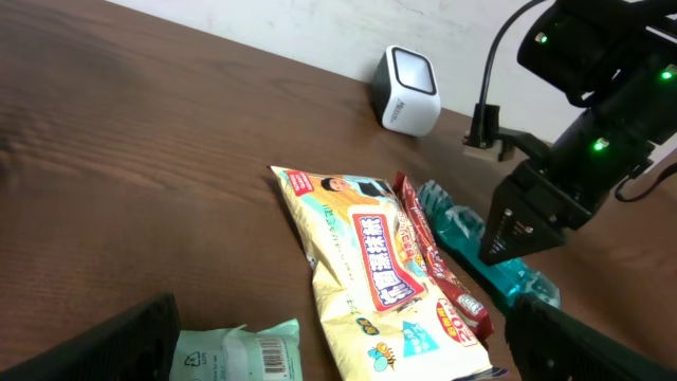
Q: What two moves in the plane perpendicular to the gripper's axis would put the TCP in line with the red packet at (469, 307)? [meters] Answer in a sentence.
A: To center the red packet at (469, 307) on the tool axis, the gripper moves 0.10 meters right and 0.14 meters down.
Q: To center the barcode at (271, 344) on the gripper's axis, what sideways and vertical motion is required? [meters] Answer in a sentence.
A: The alignment correction needed for the barcode at (271, 344) in the gripper's frame is 0.04 meters left and 0.10 meters down.
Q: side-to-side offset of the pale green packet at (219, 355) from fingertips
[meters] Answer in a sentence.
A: The side-to-side move that centers the gripper on the pale green packet at (219, 355) is 0.07 meters left.
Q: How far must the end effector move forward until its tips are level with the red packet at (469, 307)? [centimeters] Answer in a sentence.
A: To be level with the red packet at (469, 307), the gripper must still advance 14 centimeters.
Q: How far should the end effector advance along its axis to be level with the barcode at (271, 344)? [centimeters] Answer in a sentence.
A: Along the tool axis, the barcode at (271, 344) sits beyond the tool tip by 7 centimeters.
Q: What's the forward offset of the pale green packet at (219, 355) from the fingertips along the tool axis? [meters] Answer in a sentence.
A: Projected onto the approach axis, the distance from the fingertips to the pale green packet at (219, 355) comes to 0.06 meters.
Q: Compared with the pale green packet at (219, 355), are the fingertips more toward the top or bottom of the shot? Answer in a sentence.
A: The fingertips are nearer the top of the shot than the pale green packet at (219, 355).
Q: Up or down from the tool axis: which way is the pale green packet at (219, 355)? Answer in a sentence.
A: In the gripper's own frame, the vertical direction toward the pale green packet at (219, 355) is down.
